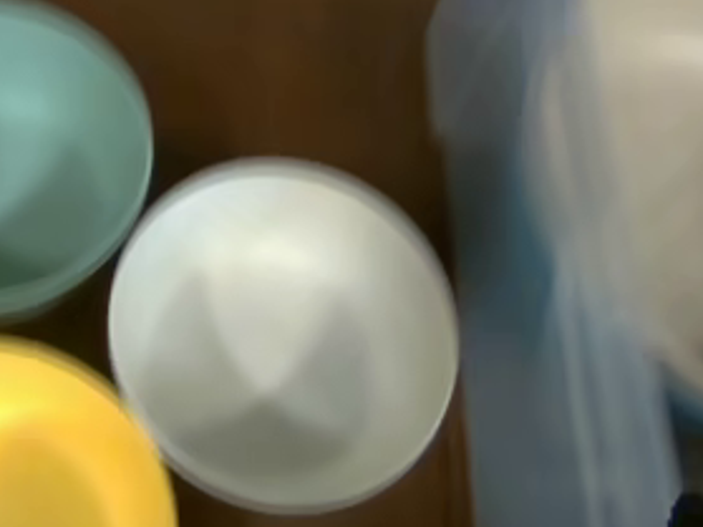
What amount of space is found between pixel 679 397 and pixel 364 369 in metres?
0.116

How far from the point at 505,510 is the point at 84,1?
0.915 feet

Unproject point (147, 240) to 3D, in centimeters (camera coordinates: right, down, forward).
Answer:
(-7.3, -0.8, 28.8)

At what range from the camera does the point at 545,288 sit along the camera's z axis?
0.883 ft

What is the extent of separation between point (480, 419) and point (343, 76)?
171mm

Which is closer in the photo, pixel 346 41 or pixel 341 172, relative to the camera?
pixel 341 172

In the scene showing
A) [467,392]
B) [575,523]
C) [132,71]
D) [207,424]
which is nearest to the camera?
[575,523]

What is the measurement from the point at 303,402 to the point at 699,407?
14.5cm

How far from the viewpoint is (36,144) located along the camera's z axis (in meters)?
0.324

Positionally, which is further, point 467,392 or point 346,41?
point 346,41

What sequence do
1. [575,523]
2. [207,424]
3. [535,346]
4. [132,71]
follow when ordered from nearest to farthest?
1. [575,523]
2. [535,346]
3. [207,424]
4. [132,71]

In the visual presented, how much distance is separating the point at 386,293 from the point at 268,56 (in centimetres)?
13.3

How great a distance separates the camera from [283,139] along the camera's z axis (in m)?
0.362

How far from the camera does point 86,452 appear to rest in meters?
0.274

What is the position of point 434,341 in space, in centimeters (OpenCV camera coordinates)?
(2.9, 2.8, 30.2)

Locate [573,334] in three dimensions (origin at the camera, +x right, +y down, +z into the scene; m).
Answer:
(0.064, 0.020, 0.244)

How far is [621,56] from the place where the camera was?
36.9 cm

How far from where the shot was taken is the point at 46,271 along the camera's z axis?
0.998 ft

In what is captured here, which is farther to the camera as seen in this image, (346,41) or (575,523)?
(346,41)

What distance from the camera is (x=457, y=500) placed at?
0.317m

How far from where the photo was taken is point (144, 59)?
35.9cm

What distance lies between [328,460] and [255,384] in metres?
0.039

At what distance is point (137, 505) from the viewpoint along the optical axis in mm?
262
